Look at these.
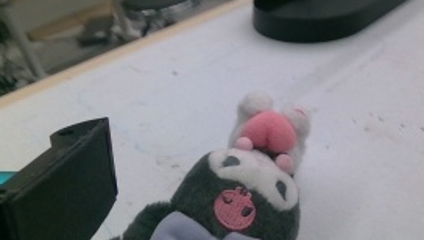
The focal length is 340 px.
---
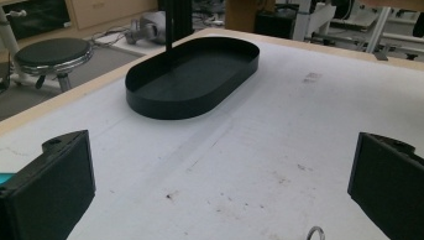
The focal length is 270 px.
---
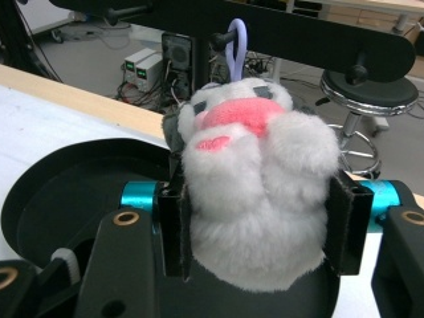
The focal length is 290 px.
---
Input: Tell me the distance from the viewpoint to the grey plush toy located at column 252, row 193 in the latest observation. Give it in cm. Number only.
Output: 8.1
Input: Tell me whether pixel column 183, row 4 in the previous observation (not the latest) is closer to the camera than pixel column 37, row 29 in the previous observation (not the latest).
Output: Yes
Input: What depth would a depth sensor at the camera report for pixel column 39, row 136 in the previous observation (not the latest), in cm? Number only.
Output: 32.9
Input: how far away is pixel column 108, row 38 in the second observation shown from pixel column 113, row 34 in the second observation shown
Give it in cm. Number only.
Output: 17.8
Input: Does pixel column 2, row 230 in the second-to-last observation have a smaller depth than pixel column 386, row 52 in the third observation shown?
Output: Yes
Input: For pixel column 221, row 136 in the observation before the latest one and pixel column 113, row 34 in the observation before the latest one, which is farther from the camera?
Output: pixel column 113, row 34 in the observation before the latest one
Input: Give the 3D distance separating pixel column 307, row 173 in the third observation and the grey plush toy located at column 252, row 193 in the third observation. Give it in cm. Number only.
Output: 1.7
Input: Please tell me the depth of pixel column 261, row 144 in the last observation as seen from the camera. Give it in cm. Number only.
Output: 8.7
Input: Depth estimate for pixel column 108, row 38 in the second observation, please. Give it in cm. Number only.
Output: 260.3
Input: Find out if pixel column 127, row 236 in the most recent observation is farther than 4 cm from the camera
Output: Yes
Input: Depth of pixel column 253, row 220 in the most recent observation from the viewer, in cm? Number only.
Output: 8.1
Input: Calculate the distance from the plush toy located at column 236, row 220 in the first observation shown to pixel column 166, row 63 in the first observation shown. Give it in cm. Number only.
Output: 27.2
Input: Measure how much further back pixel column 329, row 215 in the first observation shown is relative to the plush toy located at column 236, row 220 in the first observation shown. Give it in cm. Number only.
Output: 4.6
